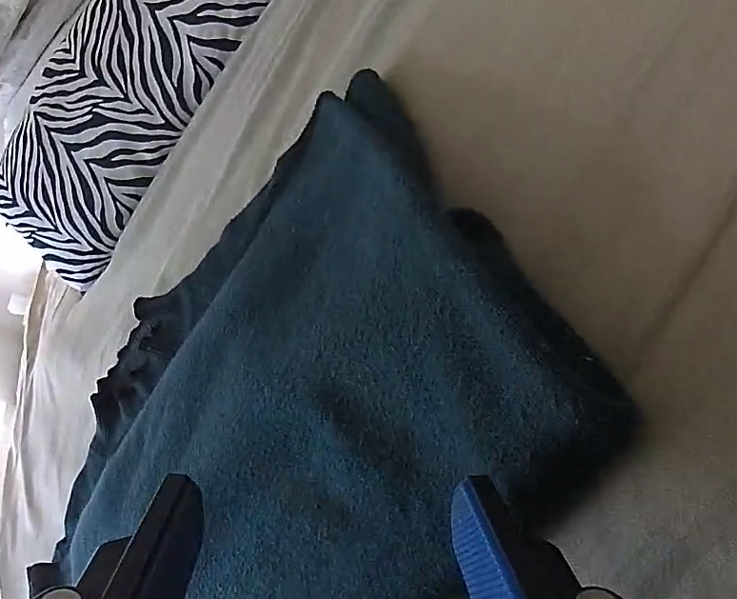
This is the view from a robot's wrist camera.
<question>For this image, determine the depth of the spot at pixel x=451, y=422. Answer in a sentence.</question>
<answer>The distance from the camera to the spot at pixel x=451, y=422 is 15.7 cm.</answer>
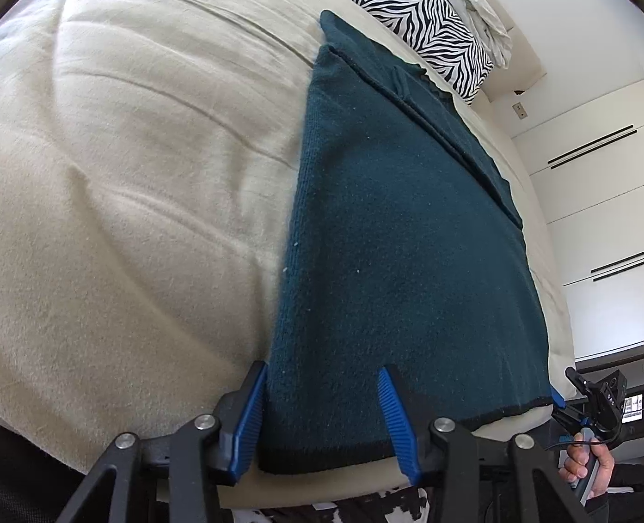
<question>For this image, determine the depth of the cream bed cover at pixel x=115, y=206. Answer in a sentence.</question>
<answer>The distance from the camera to the cream bed cover at pixel x=115, y=206 is 8.7 cm.</answer>
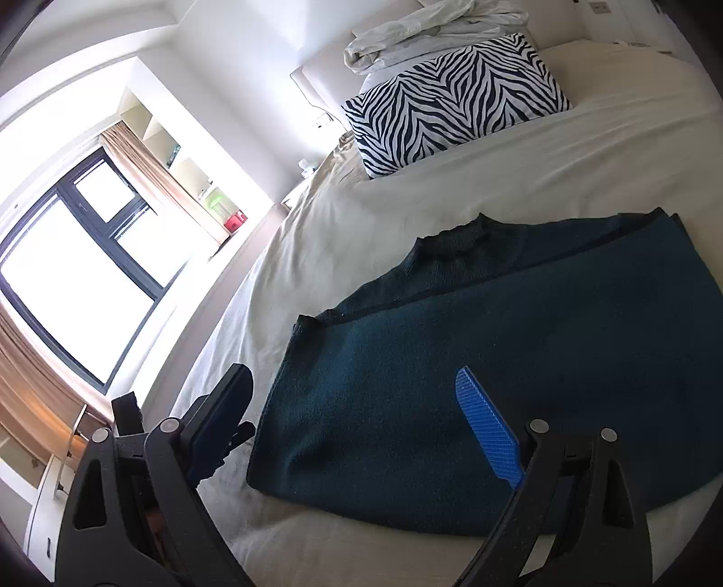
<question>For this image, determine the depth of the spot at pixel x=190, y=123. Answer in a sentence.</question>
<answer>The distance from the camera to the spot at pixel x=190, y=123 is 157.1 cm.</answer>
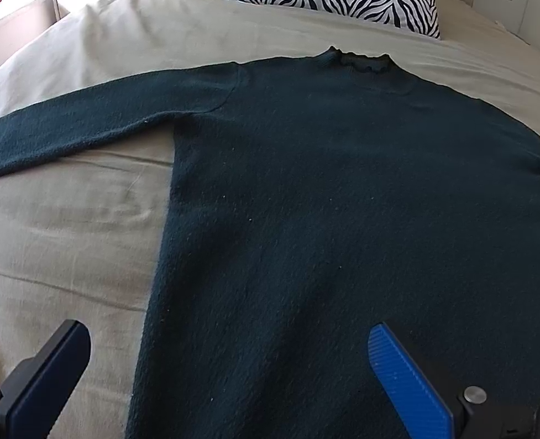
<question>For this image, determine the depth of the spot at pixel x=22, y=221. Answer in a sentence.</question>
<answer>The distance from the camera to the spot at pixel x=22, y=221 is 22.6 cm.</answer>
